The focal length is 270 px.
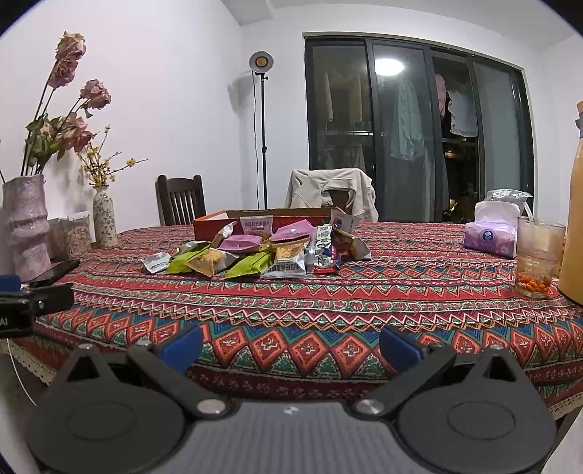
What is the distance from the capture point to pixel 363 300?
0.306 metres

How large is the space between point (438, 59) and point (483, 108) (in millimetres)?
653

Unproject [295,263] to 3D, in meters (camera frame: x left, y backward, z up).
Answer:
(-0.004, -0.380, -0.001)

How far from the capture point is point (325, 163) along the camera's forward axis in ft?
8.022

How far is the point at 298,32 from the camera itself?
1767 millimetres

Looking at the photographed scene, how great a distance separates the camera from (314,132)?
2.088 metres

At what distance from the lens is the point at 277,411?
0.054 m

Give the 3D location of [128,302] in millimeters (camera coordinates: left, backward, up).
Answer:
(217, -308, -53)

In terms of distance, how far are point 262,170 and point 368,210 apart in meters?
1.033

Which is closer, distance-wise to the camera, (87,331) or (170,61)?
(87,331)

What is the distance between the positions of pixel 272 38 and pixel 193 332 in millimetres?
2645

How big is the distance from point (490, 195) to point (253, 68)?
5.948 ft

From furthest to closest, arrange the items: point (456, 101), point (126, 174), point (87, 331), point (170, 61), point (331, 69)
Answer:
point (456, 101) > point (331, 69) > point (170, 61) > point (126, 174) > point (87, 331)

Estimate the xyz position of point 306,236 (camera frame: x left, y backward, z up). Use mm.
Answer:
(-24, -450, 44)

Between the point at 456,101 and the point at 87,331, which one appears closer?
the point at 87,331

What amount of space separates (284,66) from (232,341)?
2.400 meters

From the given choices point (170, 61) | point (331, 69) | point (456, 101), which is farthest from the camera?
point (456, 101)

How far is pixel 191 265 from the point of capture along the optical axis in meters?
0.409

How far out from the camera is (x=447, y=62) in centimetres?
177.9

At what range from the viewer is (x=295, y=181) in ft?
5.071

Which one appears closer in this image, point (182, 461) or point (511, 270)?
point (182, 461)

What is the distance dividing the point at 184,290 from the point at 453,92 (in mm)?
3411

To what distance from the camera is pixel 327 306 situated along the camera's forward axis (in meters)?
0.291
